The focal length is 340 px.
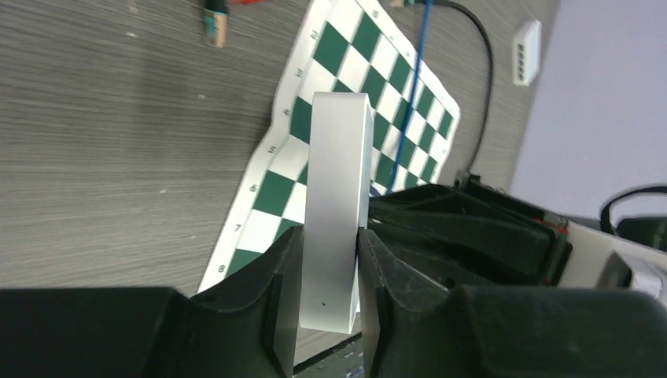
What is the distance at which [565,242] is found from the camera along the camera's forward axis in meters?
0.182

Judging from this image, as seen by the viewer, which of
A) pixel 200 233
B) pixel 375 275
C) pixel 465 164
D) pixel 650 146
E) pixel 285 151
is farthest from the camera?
pixel 650 146

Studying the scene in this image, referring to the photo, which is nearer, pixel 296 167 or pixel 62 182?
pixel 62 182

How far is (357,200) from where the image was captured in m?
0.137

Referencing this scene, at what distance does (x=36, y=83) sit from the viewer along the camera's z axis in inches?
7.10

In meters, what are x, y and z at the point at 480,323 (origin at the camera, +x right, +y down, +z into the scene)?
(0.014, 0.013, 0.032)

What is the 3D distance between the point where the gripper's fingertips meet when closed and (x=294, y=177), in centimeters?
18.2

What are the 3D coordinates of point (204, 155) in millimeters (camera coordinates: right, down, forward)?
(-98, -26, 258)

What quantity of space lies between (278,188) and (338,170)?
0.605 ft

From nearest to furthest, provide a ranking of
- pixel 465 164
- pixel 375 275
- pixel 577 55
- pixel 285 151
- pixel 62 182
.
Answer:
pixel 375 275 → pixel 62 182 → pixel 285 151 → pixel 465 164 → pixel 577 55

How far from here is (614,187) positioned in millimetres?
744

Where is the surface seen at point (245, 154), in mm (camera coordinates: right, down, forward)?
(-73, -29, 282)

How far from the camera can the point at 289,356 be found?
0.103 meters

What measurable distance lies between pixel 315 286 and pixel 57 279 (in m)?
0.179

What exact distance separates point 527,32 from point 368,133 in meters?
0.646

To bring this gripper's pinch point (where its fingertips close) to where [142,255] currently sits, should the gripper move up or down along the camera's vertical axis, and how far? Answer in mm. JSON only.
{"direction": "down", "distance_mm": 29}

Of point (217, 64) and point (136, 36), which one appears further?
point (217, 64)

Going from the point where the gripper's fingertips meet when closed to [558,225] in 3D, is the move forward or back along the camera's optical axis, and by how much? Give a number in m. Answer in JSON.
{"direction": "forward", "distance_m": 0.038}

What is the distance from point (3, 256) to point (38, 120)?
0.256 ft

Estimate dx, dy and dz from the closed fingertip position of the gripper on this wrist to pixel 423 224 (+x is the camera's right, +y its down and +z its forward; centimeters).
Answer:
(5.9, 0.3, 6.3)

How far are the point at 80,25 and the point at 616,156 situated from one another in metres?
0.943

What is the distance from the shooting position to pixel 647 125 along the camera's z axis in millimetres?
703

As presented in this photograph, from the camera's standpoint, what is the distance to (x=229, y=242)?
292mm

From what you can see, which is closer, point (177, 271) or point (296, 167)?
point (177, 271)

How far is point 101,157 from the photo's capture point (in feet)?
0.689

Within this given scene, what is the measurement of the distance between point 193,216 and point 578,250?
25.4 cm

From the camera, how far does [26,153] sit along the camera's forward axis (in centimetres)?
18.4
